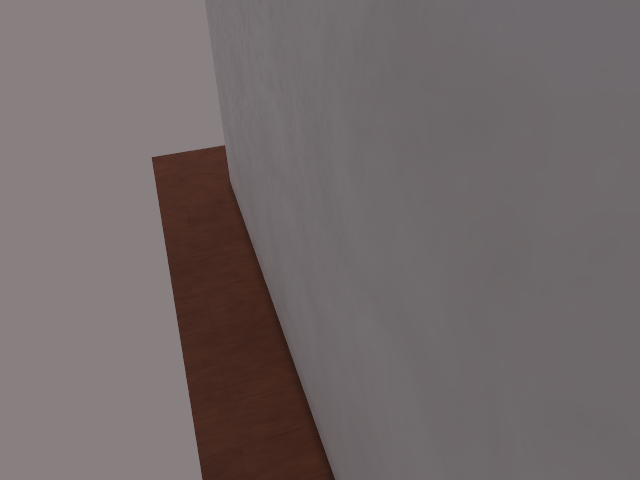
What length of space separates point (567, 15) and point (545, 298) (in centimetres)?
23.9

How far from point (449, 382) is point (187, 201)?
98.33 inches

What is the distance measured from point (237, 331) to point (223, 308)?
0.157 metres

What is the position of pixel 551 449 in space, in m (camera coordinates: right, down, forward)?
(0.232, 0.210, 0.504)

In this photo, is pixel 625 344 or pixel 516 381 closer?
pixel 625 344

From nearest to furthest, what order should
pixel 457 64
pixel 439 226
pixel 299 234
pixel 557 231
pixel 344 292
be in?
pixel 557 231 → pixel 457 64 → pixel 439 226 → pixel 344 292 → pixel 299 234

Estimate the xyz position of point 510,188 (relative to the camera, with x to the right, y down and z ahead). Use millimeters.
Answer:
(181, -49, 478)

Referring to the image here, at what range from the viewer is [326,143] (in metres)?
1.015

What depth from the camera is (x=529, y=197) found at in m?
0.455

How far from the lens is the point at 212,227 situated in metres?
2.787

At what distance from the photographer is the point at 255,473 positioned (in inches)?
69.95

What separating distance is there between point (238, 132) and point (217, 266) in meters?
0.701

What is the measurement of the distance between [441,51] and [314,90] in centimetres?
50.5

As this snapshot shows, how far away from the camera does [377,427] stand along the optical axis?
1.099 metres

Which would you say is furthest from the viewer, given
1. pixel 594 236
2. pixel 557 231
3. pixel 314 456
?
pixel 314 456

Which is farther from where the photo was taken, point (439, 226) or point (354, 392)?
point (354, 392)

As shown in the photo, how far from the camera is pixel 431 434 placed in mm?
804

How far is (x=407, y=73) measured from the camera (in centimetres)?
62.6

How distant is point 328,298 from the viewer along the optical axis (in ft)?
4.206

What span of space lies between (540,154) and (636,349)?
17.1 centimetres

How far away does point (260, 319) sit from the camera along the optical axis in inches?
90.50

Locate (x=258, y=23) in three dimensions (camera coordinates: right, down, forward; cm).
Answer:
(-16.9, -59.6, 138.6)

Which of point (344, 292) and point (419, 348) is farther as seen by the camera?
point (344, 292)
